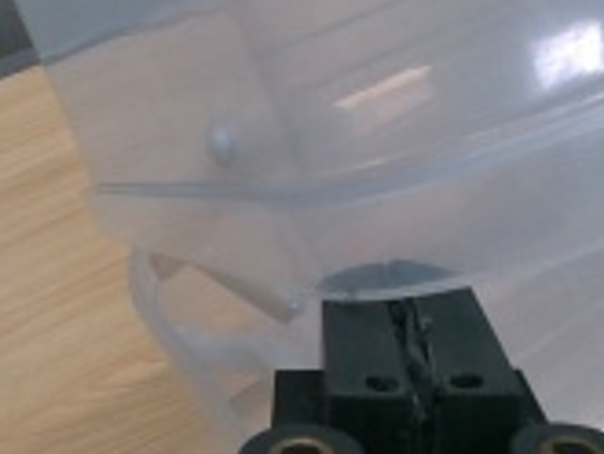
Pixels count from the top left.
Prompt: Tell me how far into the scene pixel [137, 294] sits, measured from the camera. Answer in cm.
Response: I'd estimate 33.9 cm.

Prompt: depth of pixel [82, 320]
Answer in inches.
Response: It's about 13.5 in away.

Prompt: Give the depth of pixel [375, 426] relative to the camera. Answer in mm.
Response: Looks like 80 mm.

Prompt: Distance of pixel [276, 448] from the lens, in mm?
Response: Roughly 73 mm.

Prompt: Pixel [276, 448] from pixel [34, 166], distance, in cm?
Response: Somewhere around 37.6 cm.

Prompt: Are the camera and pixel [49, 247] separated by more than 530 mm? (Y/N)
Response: N

